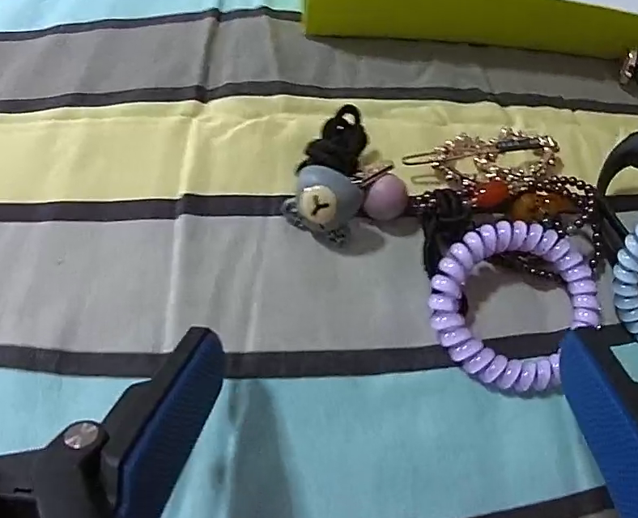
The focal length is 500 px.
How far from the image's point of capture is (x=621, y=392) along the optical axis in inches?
3.24

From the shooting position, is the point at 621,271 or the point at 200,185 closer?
the point at 621,271

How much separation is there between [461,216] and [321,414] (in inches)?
2.83

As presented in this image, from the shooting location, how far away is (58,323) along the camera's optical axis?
13.9cm

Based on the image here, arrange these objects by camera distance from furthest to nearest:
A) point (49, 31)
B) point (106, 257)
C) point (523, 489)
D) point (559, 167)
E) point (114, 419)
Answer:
point (49, 31), point (559, 167), point (106, 257), point (523, 489), point (114, 419)

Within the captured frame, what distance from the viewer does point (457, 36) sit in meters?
0.197

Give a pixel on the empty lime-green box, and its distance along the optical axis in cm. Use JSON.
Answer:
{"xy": [527, 23], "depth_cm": 18.7}

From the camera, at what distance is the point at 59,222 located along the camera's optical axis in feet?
0.509

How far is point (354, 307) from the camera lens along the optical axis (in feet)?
0.479

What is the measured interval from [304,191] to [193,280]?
43mm

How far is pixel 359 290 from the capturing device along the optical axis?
5.85 inches

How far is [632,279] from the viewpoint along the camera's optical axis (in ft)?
0.443

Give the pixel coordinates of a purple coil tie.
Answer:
(515,306)

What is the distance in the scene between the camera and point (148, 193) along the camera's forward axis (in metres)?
0.161

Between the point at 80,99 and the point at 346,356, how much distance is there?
145mm

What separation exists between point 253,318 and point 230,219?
0.034 metres

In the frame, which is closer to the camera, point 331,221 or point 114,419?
point 114,419

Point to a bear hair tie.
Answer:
[325, 205]

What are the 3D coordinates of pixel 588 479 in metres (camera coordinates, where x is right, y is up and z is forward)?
(0.075, -0.068, 0.120)

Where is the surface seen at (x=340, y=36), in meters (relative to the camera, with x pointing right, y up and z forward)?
(0.008, 0.096, 0.200)
